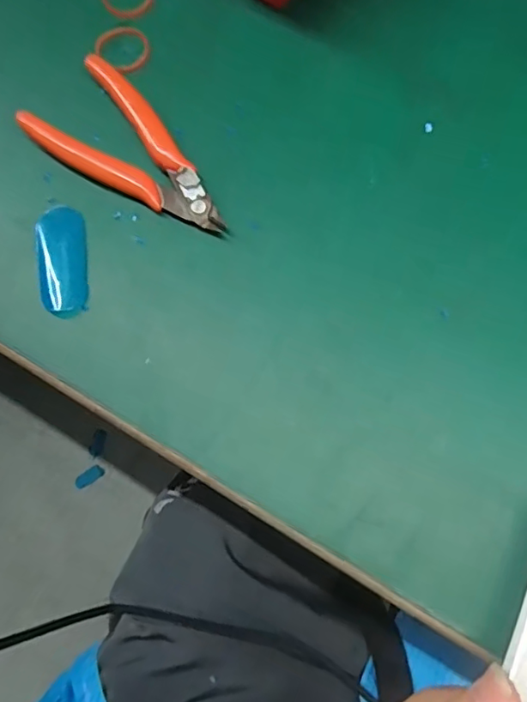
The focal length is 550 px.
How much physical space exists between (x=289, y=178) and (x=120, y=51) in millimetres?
124

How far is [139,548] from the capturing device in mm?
448

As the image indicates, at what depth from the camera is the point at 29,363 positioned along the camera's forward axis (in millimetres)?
271

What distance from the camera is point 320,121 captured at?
0.937 feet

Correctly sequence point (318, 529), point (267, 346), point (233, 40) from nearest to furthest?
point (318, 529)
point (267, 346)
point (233, 40)

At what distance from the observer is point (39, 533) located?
1007 mm

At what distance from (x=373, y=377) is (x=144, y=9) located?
0.812 feet

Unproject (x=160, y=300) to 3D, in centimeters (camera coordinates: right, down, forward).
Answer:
(-5.1, -2.5, 27.1)

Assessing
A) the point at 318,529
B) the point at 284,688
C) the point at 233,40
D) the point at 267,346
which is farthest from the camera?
the point at 284,688

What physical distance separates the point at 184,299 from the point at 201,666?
27.2cm

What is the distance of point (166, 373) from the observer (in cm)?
26.2

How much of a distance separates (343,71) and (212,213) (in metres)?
0.106

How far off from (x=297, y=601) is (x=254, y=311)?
26.4cm

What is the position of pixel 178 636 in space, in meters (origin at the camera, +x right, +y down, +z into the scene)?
(-0.060, 0.204, 0.391)

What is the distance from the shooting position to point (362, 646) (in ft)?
1.361

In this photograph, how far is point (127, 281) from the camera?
0.273m

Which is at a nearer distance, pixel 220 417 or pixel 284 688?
pixel 220 417

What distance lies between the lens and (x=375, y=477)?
24.6 cm

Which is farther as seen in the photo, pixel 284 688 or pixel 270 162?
pixel 284 688

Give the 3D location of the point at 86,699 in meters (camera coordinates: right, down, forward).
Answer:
(-0.132, 0.260, 0.407)

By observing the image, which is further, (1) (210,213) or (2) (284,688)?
(2) (284,688)

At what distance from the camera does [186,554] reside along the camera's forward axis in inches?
16.52

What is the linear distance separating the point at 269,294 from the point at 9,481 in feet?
3.205
